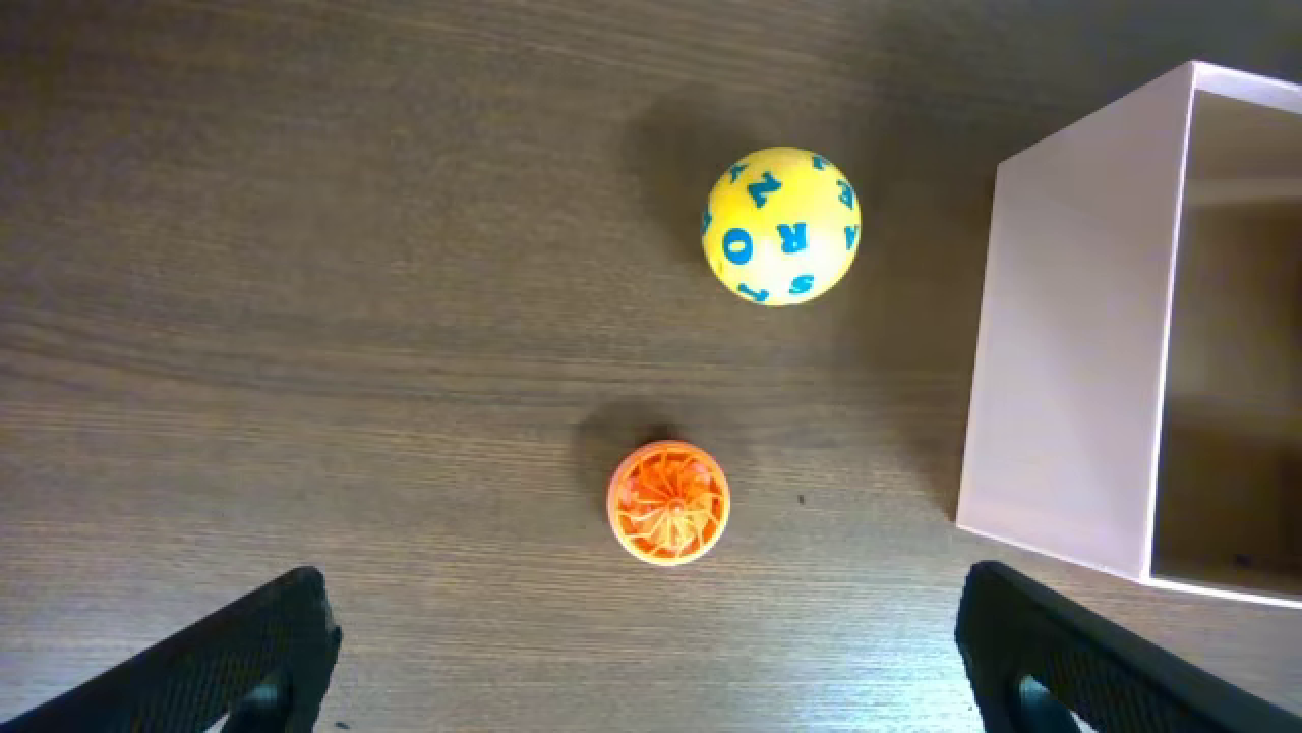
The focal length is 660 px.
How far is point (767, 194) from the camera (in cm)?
25.3
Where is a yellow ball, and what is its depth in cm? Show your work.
Location: (780, 224)
Opposite edges: (702, 226), (859, 226)
Span in pixels = 859 - 702 = 157 px
Real span ~ 6.2 cm
Depth = focal length * real span / span in pixels = 660 * 6.2 / 157 = 26.1 cm
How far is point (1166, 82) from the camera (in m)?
0.243
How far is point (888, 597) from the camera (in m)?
0.315
